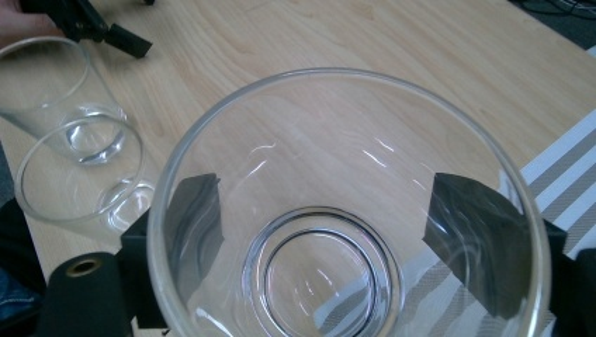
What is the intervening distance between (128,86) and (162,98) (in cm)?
4.2

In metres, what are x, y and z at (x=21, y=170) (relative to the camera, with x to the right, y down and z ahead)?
(-0.246, 0.002, 0.271)

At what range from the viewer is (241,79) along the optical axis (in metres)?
0.33

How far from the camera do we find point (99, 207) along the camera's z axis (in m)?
0.26

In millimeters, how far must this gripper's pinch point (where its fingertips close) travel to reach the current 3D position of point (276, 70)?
256

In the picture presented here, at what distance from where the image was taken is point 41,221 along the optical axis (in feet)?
0.82

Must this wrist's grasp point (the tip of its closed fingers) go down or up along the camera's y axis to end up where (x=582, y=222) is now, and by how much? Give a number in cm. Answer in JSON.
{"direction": "down", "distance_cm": 4.1}

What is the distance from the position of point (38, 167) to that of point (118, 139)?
72 mm

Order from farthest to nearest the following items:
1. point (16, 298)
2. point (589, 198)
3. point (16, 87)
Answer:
1. point (16, 87)
2. point (589, 198)
3. point (16, 298)

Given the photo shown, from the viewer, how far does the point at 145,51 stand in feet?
1.08

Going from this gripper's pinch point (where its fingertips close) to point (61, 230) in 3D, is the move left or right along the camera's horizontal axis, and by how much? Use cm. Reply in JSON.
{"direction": "left", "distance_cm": 20.3}

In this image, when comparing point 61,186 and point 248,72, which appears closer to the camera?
point 61,186

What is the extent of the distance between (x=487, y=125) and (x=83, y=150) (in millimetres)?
395

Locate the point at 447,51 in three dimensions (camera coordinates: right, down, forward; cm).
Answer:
(18.0, -14.0, 36.3)

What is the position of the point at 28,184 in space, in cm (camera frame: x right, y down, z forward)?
(-23.7, 1.5, 26.7)

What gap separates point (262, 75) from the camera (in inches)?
13.19

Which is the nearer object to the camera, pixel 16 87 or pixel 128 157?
pixel 128 157

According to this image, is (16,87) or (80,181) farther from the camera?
(16,87)

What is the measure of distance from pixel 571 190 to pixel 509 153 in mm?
60

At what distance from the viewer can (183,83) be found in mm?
325

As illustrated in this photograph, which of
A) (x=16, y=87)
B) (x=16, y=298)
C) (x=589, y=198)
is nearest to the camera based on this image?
(x=16, y=298)

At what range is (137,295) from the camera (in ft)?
0.22

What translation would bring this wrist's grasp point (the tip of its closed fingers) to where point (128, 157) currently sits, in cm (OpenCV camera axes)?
(-16.5, -1.6, 16.8)

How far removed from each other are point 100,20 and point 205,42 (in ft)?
0.34

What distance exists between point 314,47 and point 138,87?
0.20 m

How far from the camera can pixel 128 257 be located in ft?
0.22

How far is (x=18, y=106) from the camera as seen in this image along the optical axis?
0.30m
